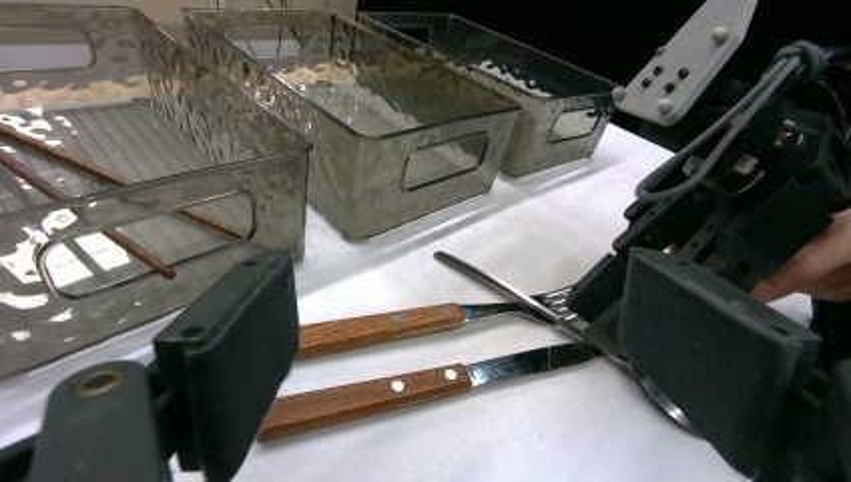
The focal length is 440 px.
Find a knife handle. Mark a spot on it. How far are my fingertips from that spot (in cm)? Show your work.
Where the fingertips would meet: pixel (462, 270), depth: about 11.4 cm
Knife handle: pixel (312, 410), depth: about 18.3 cm
Forward = object depth - fingertip depth = 18.3 - 11.4 = 6.9 cm
Right of the fingertips: about -5.7 cm
Down from the fingertips: about 6.4 cm
Total distance = sqrt(forward^2 + right^2 + down^2) = sqrt(6.9^2 + (-5.7)^2 + 6.4^2) = 11.0 cm
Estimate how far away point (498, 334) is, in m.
0.249
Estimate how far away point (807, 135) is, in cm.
17.8
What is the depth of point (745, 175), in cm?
19.0
